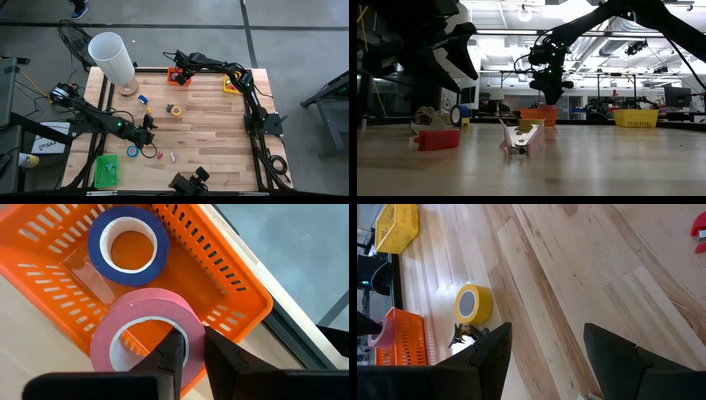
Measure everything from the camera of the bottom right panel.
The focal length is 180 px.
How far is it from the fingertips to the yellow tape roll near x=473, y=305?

175 mm

